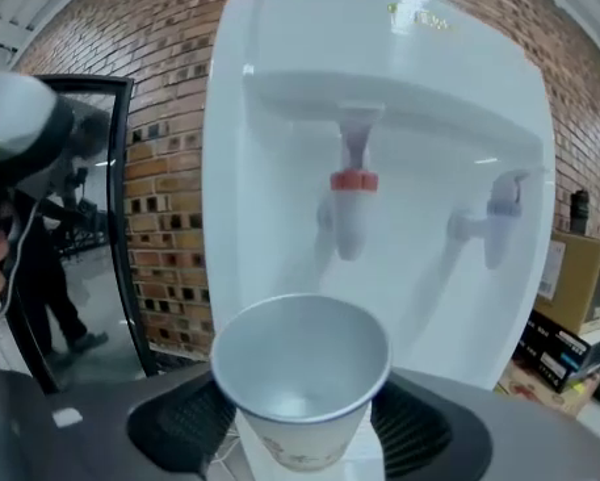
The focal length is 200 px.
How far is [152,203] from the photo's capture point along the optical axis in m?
0.557

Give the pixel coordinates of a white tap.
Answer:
[490,222]

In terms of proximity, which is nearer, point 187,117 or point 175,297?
point 187,117

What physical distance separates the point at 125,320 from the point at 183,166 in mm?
469

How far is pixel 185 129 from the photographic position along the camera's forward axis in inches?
20.28

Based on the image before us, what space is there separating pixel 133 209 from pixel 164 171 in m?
0.186

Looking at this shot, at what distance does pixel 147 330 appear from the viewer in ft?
2.107

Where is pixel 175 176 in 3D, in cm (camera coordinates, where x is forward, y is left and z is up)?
(53.8, 36.9, 19.9)

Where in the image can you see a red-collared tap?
[347, 209]

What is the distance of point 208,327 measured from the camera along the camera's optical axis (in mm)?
608

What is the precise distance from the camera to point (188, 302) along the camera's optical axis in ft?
1.968

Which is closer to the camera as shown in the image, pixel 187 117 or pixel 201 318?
pixel 187 117

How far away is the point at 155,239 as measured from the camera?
577 millimetres

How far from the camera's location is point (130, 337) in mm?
433

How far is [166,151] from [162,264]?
359 millimetres

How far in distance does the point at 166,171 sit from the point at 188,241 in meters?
0.226

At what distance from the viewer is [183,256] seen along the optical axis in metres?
0.576

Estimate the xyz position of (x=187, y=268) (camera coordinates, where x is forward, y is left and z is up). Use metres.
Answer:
(0.581, 0.361, -0.082)
